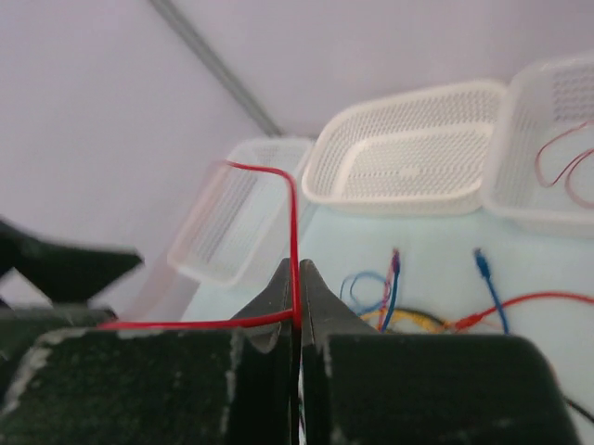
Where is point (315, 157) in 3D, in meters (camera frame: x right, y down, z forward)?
(0.028, -0.137, 0.737)

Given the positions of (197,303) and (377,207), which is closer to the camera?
(377,207)

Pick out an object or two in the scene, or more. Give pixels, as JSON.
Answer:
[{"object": "red cable", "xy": [295, 232]}]

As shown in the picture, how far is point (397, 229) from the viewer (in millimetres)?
631

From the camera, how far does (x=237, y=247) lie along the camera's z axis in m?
0.845

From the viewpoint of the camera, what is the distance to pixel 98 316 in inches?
7.96

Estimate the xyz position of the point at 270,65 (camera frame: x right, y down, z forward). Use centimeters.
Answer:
(-6.7, -34.9, 79.0)

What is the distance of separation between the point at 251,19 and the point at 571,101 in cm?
56.3

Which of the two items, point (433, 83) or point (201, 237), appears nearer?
point (433, 83)

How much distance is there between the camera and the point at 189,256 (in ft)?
2.707

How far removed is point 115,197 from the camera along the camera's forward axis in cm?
74.8

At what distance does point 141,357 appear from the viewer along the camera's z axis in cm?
3.2

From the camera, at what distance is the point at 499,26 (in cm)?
50.7

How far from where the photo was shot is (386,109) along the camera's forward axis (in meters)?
0.715

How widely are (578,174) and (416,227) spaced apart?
236 mm

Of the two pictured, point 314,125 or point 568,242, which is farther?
point 314,125

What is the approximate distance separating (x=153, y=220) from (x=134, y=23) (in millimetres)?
407

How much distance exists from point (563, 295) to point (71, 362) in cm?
53.7
